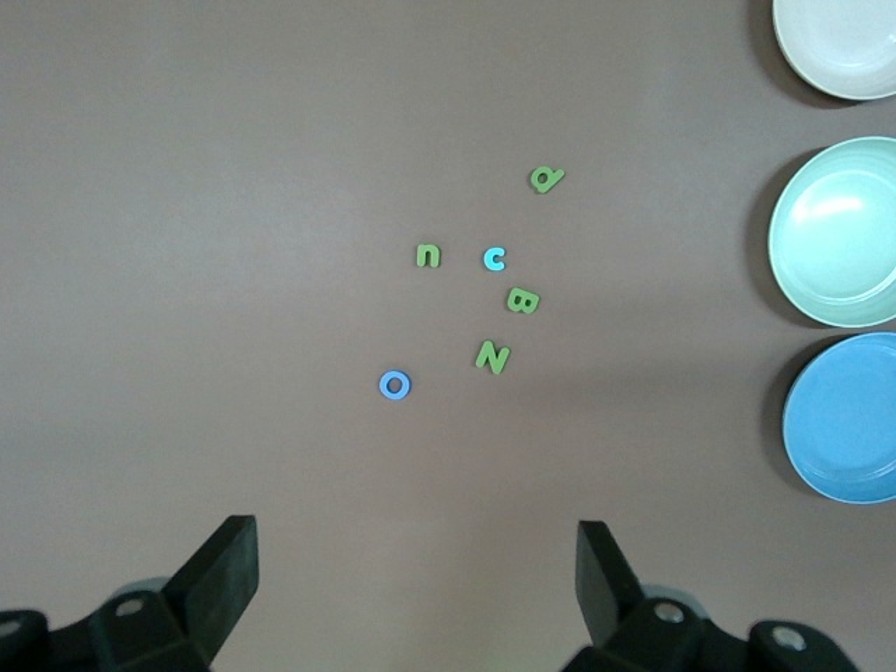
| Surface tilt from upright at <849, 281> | 89 degrees |
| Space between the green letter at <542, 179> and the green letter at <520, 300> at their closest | 0.102 m |
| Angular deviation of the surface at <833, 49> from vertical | 87 degrees |
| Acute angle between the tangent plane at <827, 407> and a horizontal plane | 1 degree |
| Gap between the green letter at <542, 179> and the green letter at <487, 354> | 0.166 m |
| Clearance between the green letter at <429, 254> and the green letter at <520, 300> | 0.083 m |
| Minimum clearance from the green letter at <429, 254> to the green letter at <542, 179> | 0.120 m |
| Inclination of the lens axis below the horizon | 82 degrees |
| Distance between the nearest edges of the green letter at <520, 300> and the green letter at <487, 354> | 0.040 m |
